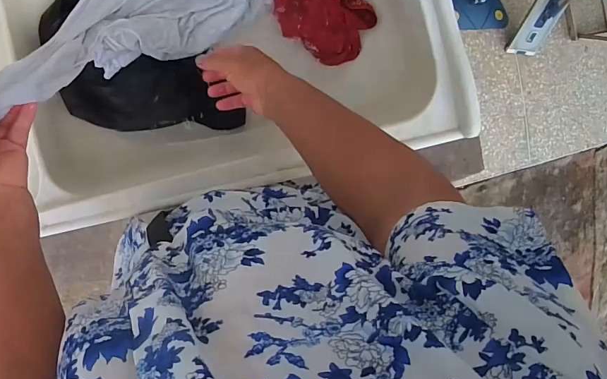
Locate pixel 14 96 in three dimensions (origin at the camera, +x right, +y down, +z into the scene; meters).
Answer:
(-0.260, -0.090, 0.331)

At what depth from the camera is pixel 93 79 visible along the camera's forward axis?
1.858 feet

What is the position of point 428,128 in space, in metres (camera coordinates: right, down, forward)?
(0.167, -0.077, 0.553)

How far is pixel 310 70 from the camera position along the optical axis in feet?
2.198

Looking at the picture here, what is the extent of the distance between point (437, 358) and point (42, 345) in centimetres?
29.4

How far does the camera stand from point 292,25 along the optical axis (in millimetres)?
630

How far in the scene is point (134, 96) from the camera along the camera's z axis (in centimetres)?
58.6

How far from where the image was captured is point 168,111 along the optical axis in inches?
23.83

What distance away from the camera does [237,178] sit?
559 millimetres

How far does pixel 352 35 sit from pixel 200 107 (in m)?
0.258

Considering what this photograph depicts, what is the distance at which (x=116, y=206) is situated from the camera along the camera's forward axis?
0.555 metres

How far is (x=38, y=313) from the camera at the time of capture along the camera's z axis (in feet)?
0.972

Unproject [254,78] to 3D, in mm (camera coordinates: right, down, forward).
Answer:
(-50, -121, 469)

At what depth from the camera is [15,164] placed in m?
0.319
